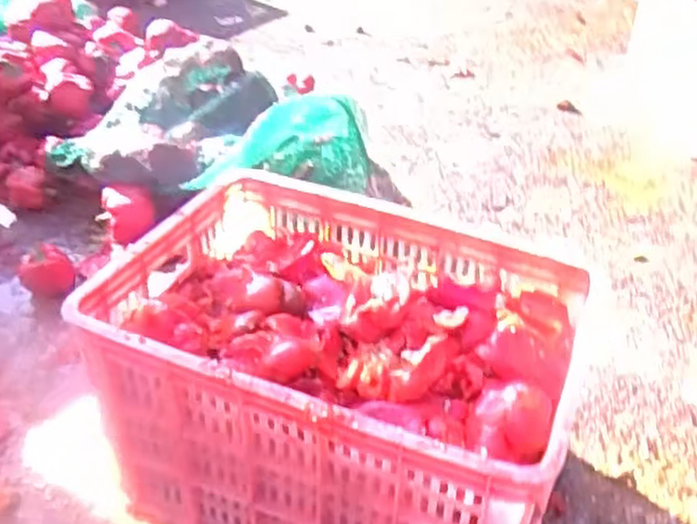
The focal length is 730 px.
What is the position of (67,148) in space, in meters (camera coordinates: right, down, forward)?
(-0.531, -0.214, 1.439)

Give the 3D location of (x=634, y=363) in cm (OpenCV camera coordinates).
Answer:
(46.3, 16.5, 113.8)

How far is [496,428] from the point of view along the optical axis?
706mm

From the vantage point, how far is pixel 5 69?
1.558m

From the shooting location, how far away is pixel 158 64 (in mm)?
1553

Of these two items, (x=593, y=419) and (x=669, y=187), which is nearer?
(x=593, y=419)

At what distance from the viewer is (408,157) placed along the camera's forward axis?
1.690 m

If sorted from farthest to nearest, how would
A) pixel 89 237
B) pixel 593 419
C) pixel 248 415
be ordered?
1. pixel 89 237
2. pixel 593 419
3. pixel 248 415

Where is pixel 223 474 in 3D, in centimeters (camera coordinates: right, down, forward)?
(-13.4, 22.9, 78.8)

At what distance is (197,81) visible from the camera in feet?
5.253

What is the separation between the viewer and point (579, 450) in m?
0.998

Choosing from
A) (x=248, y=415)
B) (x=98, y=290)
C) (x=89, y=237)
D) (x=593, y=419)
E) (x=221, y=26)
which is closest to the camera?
(x=248, y=415)

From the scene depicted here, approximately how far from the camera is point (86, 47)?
159.8cm

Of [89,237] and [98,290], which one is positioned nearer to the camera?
[98,290]

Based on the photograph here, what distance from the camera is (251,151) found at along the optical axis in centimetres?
147.1

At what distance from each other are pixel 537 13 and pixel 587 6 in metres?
0.181

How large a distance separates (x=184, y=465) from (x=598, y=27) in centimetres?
239.2

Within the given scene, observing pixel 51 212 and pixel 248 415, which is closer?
pixel 248 415

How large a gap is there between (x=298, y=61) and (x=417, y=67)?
36.9 centimetres

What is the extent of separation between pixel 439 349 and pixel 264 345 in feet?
0.620

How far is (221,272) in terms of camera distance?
916mm

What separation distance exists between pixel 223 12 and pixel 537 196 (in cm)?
142.9

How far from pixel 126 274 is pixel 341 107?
0.701m
